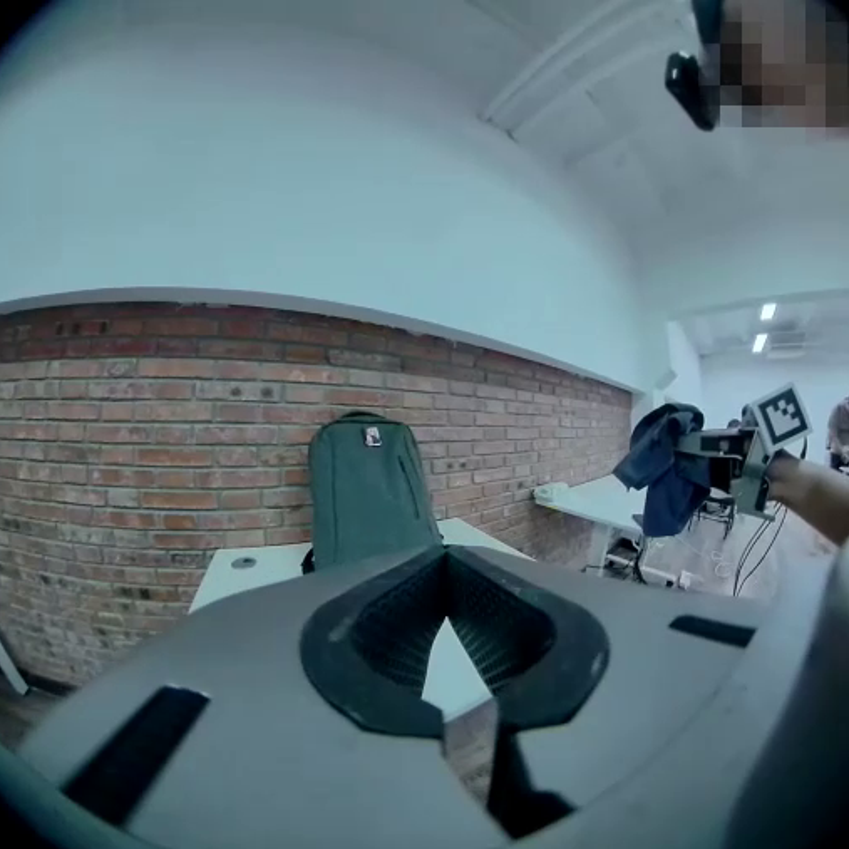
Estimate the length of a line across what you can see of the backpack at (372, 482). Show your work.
True size ~ 26.7 cm
Edges: (312, 495), (422, 472)
Size in the image = sqrt((422 - 312)**2 + (495 - 472)**2) = 112 px
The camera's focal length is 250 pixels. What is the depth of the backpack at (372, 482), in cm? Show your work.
Distance = focal length * true size / size in the image = 250 * 26.7 / 112 = 59.6 cm
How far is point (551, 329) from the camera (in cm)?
98.5
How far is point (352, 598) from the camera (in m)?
0.07
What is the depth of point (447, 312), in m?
0.72
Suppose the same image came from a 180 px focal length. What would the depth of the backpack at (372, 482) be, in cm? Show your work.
Distance = focal length * true size / size in the image = 180 * 26.7 / 112 = 42.9 cm
